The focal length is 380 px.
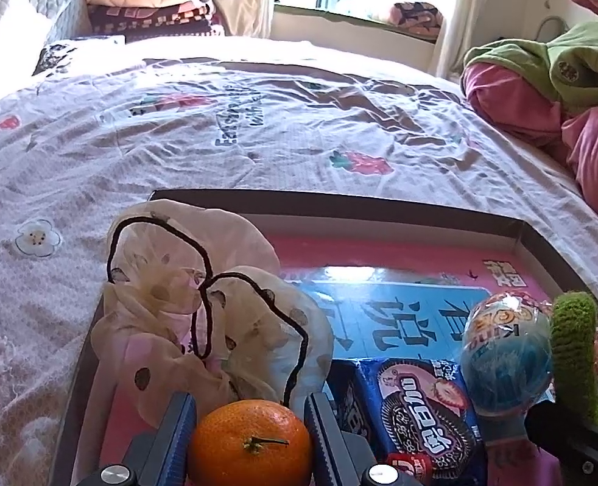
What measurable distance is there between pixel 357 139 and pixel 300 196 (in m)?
0.237

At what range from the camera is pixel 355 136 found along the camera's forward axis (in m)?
0.469

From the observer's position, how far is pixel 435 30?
2528mm

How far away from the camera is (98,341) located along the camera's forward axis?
124 millimetres

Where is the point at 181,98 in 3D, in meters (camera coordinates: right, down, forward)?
(-0.162, -0.214, 0.498)

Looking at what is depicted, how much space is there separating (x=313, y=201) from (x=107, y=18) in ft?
5.690

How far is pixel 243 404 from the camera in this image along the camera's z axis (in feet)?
0.329

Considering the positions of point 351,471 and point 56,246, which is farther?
point 56,246

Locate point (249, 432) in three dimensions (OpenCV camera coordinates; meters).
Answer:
(-0.012, 0.050, 0.091)

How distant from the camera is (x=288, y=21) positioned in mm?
2385

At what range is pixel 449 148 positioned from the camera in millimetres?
513

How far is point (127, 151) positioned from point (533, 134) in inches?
34.22

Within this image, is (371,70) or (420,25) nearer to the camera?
(371,70)

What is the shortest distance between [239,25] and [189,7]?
755mm

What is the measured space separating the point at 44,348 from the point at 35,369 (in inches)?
0.53

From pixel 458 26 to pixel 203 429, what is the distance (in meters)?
3.135

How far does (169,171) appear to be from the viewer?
32.0 cm

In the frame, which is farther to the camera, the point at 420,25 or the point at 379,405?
the point at 420,25

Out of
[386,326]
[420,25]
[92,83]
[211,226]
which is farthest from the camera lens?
[420,25]

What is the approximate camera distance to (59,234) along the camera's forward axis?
0.711 ft

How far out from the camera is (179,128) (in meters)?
0.400

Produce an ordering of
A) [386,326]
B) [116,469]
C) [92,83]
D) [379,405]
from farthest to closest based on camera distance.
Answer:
[92,83]
[386,326]
[379,405]
[116,469]

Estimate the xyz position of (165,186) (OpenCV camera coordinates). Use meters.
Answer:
(-0.109, -0.050, 0.298)
